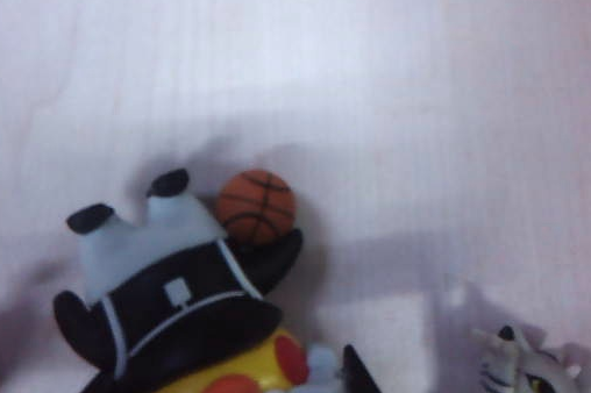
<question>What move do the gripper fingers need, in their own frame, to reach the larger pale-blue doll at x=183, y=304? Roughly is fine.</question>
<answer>1 centimeter left, 2 centimeters up and 0 centimeters back from the fingertips.</answer>
